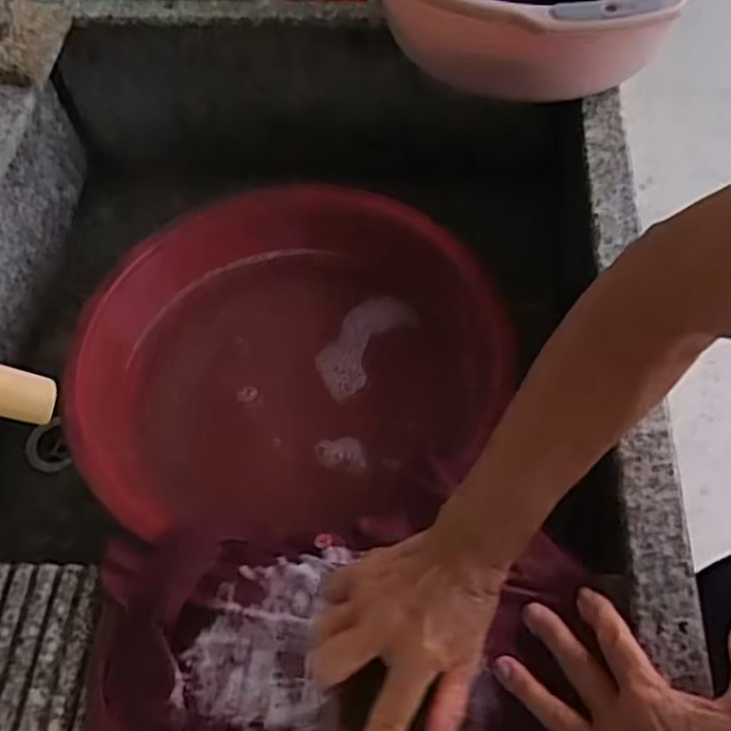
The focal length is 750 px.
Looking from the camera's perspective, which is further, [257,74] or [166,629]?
[257,74]

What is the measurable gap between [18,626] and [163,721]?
139 mm

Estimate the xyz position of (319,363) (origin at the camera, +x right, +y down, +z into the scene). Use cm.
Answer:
(-4.4, -0.2, 70.7)

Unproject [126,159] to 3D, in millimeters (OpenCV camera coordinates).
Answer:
(-286, -248, 896)

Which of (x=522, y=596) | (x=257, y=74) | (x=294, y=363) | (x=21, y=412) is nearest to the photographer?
(x=21, y=412)

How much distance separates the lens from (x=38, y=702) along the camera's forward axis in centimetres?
49.6

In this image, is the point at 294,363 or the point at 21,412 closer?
the point at 21,412

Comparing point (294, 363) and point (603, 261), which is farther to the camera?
point (294, 363)

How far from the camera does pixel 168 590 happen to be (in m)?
0.505

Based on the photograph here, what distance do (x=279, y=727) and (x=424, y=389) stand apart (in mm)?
310

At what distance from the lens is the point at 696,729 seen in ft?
1.189

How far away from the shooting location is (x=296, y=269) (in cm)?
73.7

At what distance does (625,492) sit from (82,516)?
0.489 m

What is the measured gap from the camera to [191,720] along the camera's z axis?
18.34 inches

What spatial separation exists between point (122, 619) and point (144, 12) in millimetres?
568

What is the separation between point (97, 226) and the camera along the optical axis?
873mm

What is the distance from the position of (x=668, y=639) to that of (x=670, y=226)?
23.1 cm

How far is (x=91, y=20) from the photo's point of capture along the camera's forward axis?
728 mm

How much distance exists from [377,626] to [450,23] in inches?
17.10

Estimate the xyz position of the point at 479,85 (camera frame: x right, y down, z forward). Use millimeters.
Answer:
(98, -238, 637)

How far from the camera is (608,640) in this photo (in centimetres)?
41.3

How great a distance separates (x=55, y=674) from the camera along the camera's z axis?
50.4 cm

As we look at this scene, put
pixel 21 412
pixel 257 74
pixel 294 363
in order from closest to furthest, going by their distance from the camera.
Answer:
pixel 21 412 → pixel 294 363 → pixel 257 74
